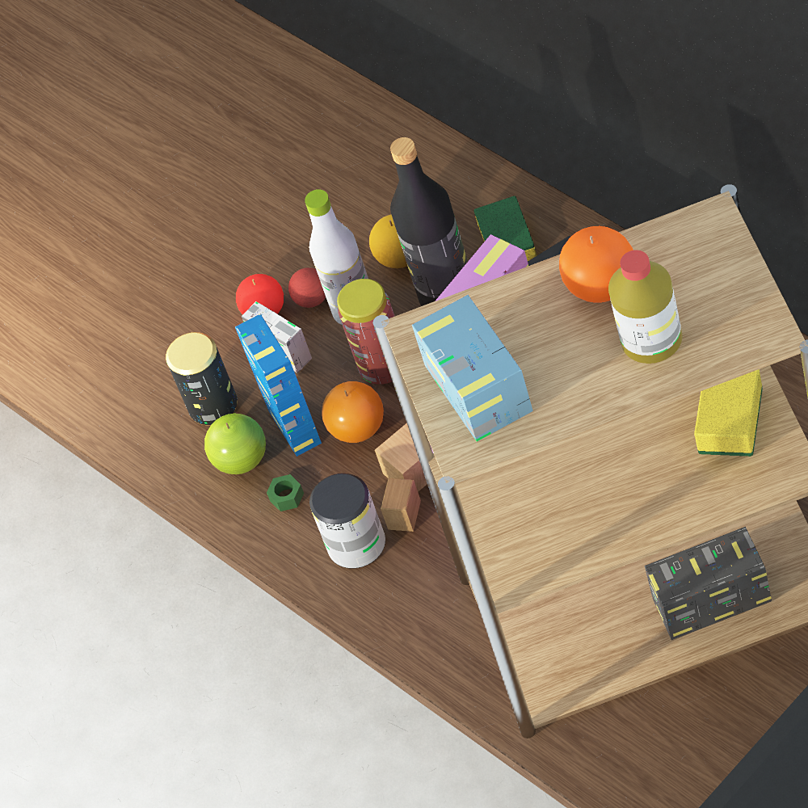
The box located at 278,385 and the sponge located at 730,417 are 63 centimetres apart.
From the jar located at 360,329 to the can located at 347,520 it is 27 centimetres.
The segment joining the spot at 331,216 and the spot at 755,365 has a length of 83 centimetres.
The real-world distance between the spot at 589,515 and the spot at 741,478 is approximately 18 centimetres.
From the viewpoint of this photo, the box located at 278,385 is 391 centimetres away.
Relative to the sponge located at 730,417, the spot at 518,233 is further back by 57 centimetres.
